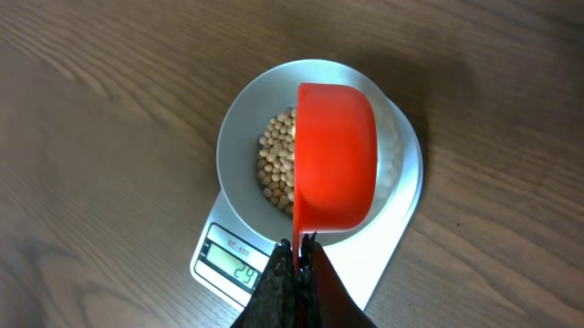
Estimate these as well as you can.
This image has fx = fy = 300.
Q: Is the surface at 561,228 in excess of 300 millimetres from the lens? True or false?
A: false
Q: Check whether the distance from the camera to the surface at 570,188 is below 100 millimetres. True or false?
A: false
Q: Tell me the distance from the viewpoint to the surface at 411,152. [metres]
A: Looks like 0.21 metres.
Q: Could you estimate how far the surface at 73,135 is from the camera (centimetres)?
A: That's 36 centimetres.
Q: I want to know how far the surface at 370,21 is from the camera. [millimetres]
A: 263 millimetres from the camera.
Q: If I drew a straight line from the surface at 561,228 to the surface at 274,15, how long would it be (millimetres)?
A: About 297 millimetres.
